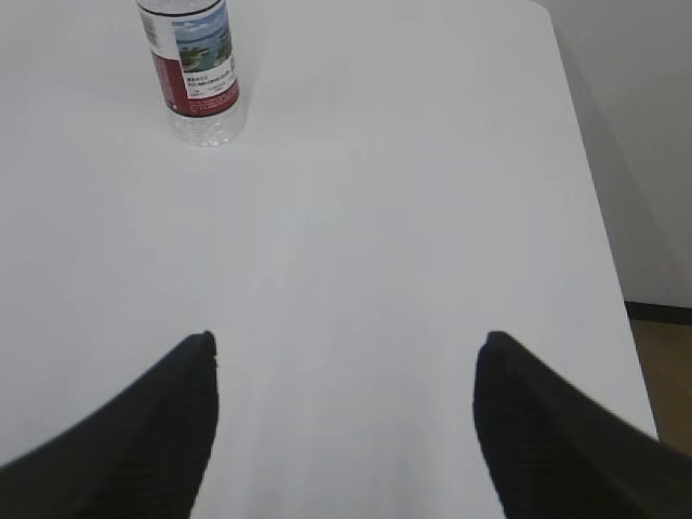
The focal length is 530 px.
**Does the camera see the spot at pixel (554, 64) from a shorter distance than the spot at pixel (583, 412)? (yes/no)**
no

**Does the camera see the spot at pixel (604, 24) from a shorter distance than the spot at pixel (487, 504)? (yes/no)**
no

**quick q: the spot at pixel (245, 466) farther from cam than the spot at pixel (110, 495)? (yes/no)**
yes

**What distance separates the spot at pixel (110, 495) from the spot at pixel (583, 412) in m?**
0.070 m

**Tell me the distance from the viewpoint to the spot at pixel (263, 168). (in m)**
0.453 m

